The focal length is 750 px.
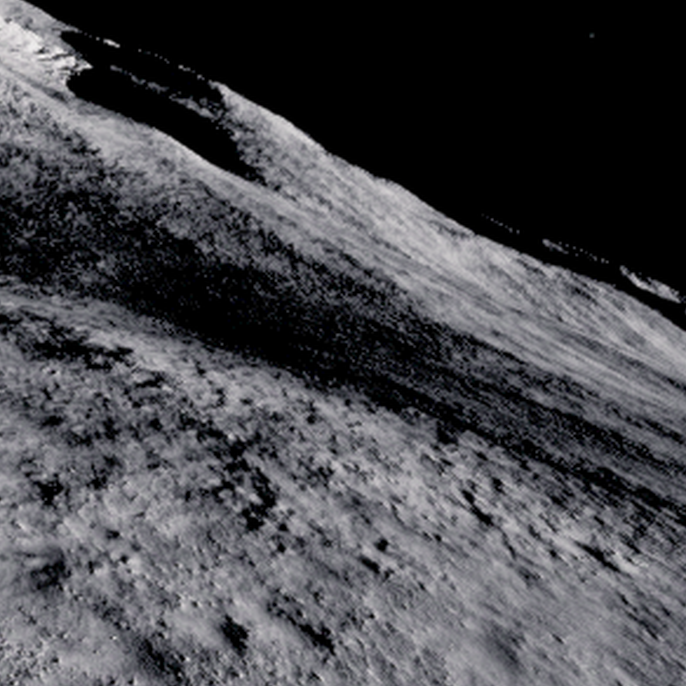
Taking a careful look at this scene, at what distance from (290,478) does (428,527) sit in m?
2.97

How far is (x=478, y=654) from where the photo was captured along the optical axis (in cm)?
912

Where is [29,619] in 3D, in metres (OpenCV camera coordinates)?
(-2.72, 2.44, 6.38)

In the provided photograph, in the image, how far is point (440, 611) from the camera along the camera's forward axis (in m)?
10.2

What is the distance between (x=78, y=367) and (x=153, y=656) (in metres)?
13.9

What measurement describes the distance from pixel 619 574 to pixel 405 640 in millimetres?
9785

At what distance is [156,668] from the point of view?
6280 mm

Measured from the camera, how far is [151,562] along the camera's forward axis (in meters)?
8.46

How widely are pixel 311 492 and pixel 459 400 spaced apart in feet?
95.3

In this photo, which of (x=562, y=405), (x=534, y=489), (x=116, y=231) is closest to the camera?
(x=534, y=489)

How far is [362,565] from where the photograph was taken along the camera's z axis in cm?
1105

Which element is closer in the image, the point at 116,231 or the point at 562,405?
the point at 562,405

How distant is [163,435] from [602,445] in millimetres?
32698

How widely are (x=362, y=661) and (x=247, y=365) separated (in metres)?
27.8

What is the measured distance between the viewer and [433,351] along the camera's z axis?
6207 cm

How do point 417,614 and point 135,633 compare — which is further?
point 417,614

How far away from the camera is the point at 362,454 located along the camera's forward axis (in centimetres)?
2019

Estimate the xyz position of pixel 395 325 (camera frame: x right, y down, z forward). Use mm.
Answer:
(5136, -1108, 71529)

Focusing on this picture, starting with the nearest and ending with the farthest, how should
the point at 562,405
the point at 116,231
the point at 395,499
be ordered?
the point at 395,499 → the point at 562,405 → the point at 116,231

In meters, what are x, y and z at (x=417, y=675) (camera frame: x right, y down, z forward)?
(0.83, 3.73, 7.90)

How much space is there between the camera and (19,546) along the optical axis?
772cm

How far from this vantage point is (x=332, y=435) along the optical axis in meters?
21.7

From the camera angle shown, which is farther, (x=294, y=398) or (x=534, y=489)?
(x=294, y=398)
